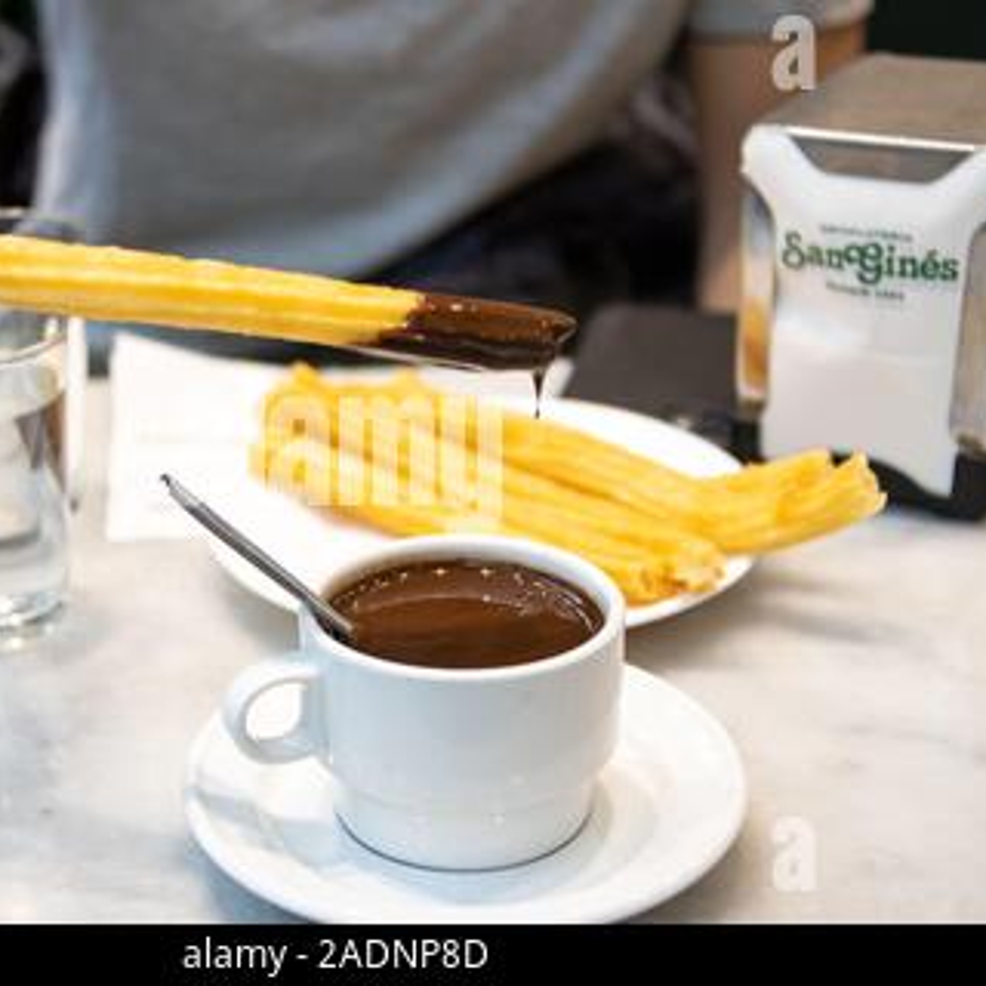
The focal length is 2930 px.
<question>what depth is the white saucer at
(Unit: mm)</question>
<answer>802 millimeters.</answer>
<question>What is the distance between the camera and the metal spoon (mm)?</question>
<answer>836 millimeters.</answer>
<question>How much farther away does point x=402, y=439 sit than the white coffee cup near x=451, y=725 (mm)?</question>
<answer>230 millimeters.</answer>
